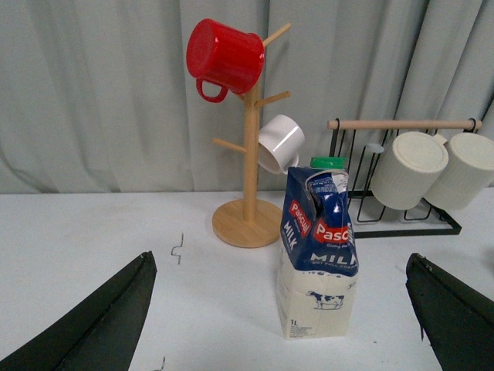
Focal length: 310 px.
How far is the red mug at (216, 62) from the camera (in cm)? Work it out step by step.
Physical size ≈ 9.0 cm
Endpoints: (186, 52), (259, 76)
Size in the image = √((259 − 186)² + (76 − 52)²) = 77 px
Distance from the camera = focal length × physical size / size in the image = 310 × 9.0 / 77 = 36.2 cm
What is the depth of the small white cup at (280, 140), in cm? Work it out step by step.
Physical size ≈ 8.8 cm
Endpoints: (271, 172), (287, 117)
Size in the image = √((287 − 271)² + (172 − 117)²) = 57 px
Distance from the camera = focal length × physical size / size in the image = 310 × 8.8 / 57 = 47.9 cm
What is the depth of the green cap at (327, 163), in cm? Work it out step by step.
Physical size ≈ 3.2 cm
Endpoints: (310, 163), (344, 163)
Size in the image = 344 − 310 = 34 px
Distance from the camera = focal length × physical size / size in the image = 310 × 3.2 / 34 = 29.2 cm
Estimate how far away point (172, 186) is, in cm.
60.0
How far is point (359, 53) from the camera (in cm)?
47.1
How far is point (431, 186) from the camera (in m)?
0.458
